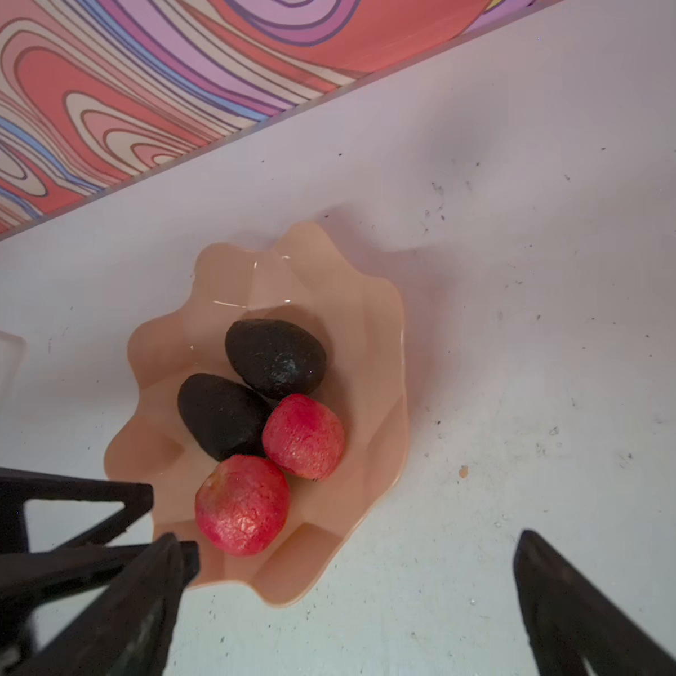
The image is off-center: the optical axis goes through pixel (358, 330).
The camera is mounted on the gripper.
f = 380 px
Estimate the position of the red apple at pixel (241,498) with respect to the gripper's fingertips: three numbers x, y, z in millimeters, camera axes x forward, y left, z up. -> (138, 62, -44)
